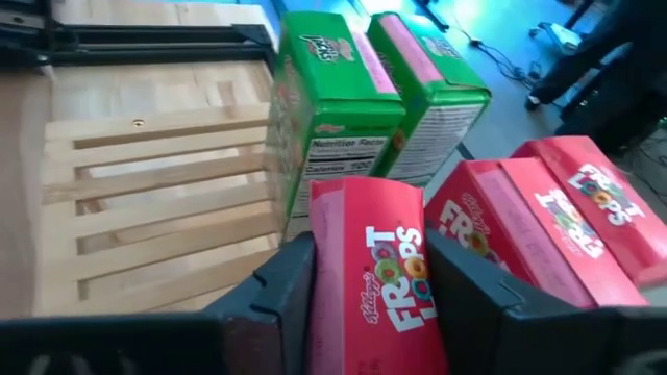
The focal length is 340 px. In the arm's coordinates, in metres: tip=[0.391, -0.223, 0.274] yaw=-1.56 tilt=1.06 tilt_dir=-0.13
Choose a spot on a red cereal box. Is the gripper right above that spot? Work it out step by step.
Red cereal box: at (380, 281)
Where the gripper would land: (372, 245)
Gap right in the picture ≈ -0.005 m (measured parallel to the ground, though from here the point appears right of the landing spot)
Gap up in the picture ≈ -0.021 m
Picture right, in the arm's axes = (cos(yaw), sin(yaw)) = (cos(-1.56), sin(-1.56)) = (0.011, -1.000)
Picture up, in the arm's axes = (-sin(yaw), cos(yaw)) = (1.000, 0.011)
Move = gap right · picture right + gap up · picture up = -0.005 · (0.011, -1.000) + (-0.021) · (1.000, 0.011) = (-0.021, 0.005) m
Target = tip + move = (0.391, -0.223) + (-0.021, 0.005) = (0.370, -0.218) m
Distance to move = √((-0.021)² + 0.005²) = 0.022 m
Lined up (within 0.02 m)? 0.022 ≥ 0.02, so no
